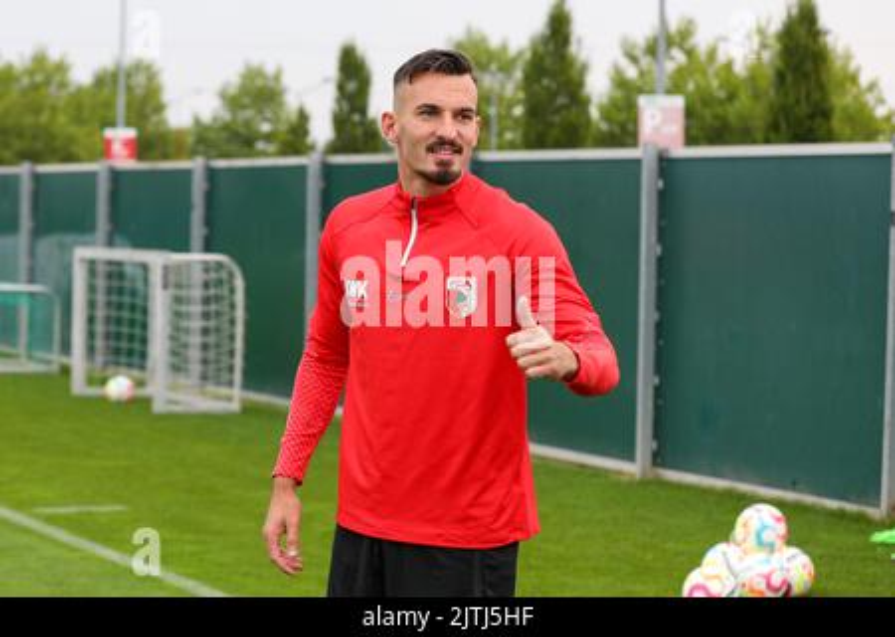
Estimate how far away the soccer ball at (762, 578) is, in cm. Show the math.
Endpoints: (738, 582), (791, 582)
Physical size ≈ 26.3 cm
Size in pixels = 791 − 738 = 53 px
Focal length ≈ 2030 px
Depth = focal length × physical size ÷ size in pixels = 2030 × 26.3 ÷ 53 = 1007.3 cm
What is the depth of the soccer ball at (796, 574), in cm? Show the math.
Endpoints: (792, 546), (805, 594)
Physical size ≈ 25.4 cm
Size in pixels = √((805 − 792)² + (594 − 546)²) = 50 px
Depth = focal length × physical size ÷ size in pixels = 2030 × 25.4 ÷ 50 = 1031.2 cm
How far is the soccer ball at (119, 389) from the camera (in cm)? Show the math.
Endpoints: (103, 389), (135, 389)
Physical size ≈ 32.6 cm
Size in pixels = 135 − 103 = 32 px
Depth = focal length × physical size ÷ size in pixels = 2030 × 32.6 ÷ 32 = 2068.1 cm
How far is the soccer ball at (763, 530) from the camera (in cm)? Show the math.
Endpoints: (731, 530), (788, 530)
Physical size ≈ 29.0 cm
Size in pixels = 788 − 731 = 57 px
Depth = focal length × physical size ÷ size in pixels = 2030 × 29.0 ÷ 57 = 1032.8 cm
